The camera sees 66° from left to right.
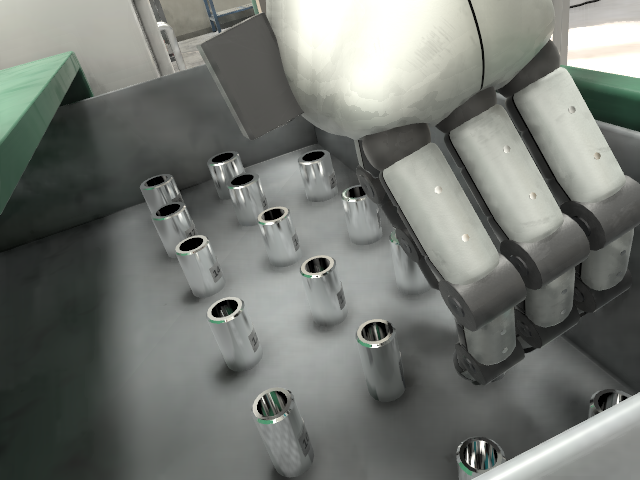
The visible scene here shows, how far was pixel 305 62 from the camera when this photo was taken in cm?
13.6

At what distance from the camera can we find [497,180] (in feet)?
0.447

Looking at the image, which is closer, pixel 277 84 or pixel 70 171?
pixel 277 84

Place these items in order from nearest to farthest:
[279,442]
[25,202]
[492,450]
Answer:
[492,450] < [279,442] < [25,202]

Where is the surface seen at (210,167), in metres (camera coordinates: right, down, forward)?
(-0.100, -0.066, 0.446)

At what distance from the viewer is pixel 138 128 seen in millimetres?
464

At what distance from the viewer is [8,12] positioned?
468 mm

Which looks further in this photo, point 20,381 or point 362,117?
point 20,381

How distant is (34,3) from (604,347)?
55.0 centimetres

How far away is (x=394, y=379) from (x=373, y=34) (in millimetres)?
153

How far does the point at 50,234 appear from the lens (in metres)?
0.478

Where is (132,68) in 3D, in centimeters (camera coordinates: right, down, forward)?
(-20.1, -18.4, 52.5)

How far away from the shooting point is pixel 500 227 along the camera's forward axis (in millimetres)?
143

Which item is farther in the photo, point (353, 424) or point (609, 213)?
point (353, 424)

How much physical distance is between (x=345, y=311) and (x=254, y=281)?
81 millimetres

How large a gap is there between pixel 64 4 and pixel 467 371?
51.3 centimetres

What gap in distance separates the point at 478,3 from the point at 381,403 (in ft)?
0.565

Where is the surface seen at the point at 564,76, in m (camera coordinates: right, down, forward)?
(0.069, -0.046, 0.139)

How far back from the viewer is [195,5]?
21.277ft

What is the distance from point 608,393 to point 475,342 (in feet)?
0.191

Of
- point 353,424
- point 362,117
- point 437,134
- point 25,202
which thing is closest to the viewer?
point 362,117

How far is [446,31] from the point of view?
11.7 cm

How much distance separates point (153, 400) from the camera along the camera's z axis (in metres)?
0.260
